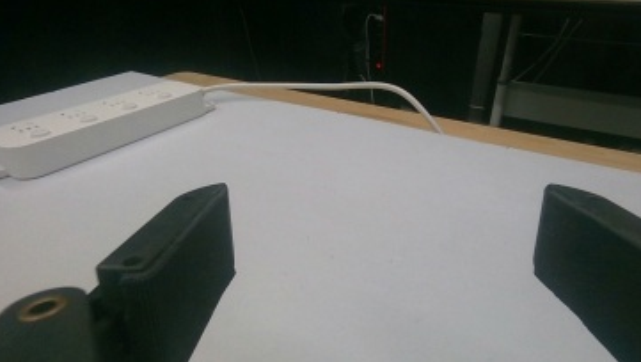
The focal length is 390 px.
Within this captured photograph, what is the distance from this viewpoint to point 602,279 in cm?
7.7

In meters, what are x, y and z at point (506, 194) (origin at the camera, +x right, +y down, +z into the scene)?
(0.155, 0.011, 0.313)

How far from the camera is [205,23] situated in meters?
1.438

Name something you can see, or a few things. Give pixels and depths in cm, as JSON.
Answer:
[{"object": "strip", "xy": [93, 126], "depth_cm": 37.8}]

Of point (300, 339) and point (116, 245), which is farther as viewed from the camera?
point (116, 245)

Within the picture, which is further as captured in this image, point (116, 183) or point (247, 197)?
point (116, 183)

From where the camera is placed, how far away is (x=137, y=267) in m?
0.064

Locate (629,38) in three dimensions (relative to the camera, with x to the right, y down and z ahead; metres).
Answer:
(1.318, -0.611, 1.563)

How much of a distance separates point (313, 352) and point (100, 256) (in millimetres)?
159

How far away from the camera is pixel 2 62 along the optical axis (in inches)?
34.27

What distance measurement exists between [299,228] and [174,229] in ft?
0.673

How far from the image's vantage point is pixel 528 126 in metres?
1.748

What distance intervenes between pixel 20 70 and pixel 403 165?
961 millimetres

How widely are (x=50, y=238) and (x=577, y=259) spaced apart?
31.1cm

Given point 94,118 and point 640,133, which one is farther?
point 640,133

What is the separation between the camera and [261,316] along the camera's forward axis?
0.211 m

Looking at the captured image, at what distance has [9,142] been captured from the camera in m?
0.341

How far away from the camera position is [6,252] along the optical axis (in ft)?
0.862
